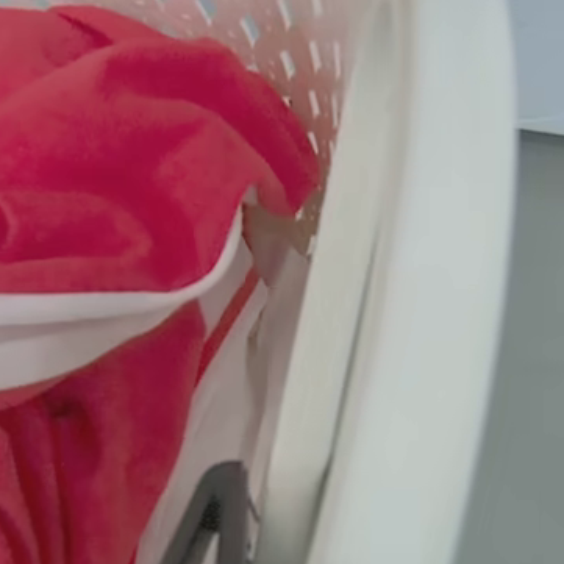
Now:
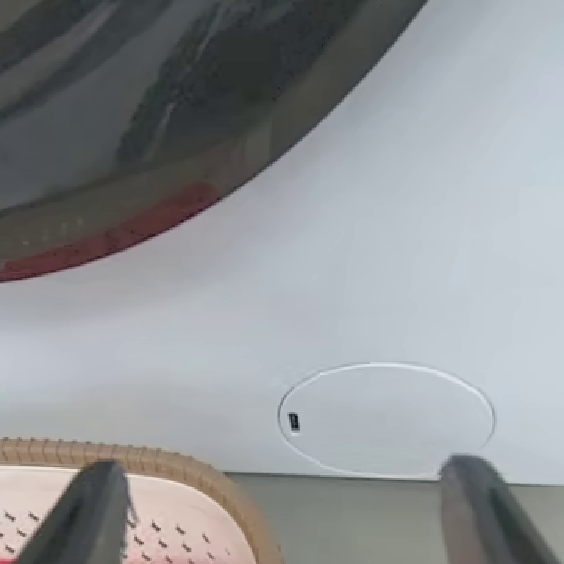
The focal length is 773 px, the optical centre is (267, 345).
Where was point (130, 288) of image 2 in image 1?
out of view
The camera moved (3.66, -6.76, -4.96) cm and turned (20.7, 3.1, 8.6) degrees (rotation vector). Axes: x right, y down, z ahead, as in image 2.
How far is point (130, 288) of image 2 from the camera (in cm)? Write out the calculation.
Match in image 1: out of view, so can't triangulate
Estimated depth ≈ 30.8 cm
